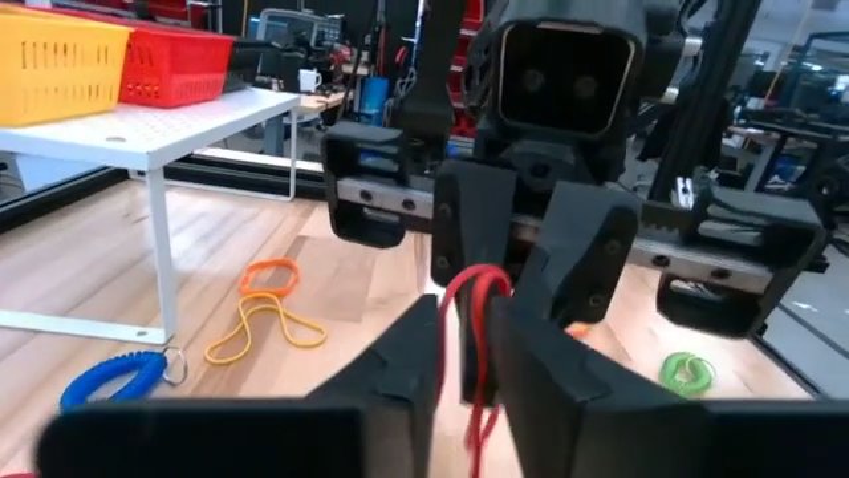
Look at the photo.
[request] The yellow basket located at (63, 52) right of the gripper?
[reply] no
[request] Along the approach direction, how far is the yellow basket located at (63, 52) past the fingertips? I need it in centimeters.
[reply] Estimated 17.4 cm.
